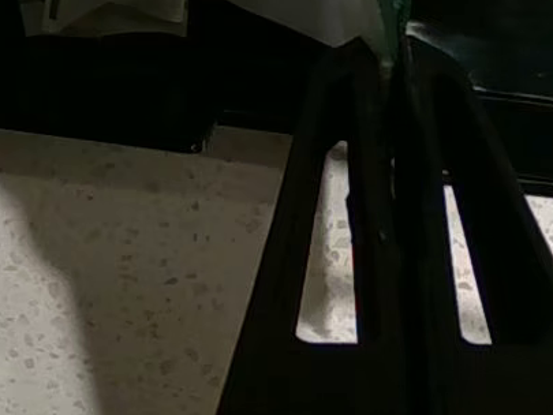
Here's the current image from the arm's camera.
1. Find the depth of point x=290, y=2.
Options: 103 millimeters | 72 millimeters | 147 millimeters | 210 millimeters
210 millimeters
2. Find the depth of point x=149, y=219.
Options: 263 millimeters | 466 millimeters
263 millimeters
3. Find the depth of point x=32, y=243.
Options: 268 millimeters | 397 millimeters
268 millimeters
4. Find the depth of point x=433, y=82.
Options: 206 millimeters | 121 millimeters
121 millimeters
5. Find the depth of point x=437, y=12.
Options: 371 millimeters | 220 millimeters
220 millimeters
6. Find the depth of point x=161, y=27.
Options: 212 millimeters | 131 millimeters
212 millimeters
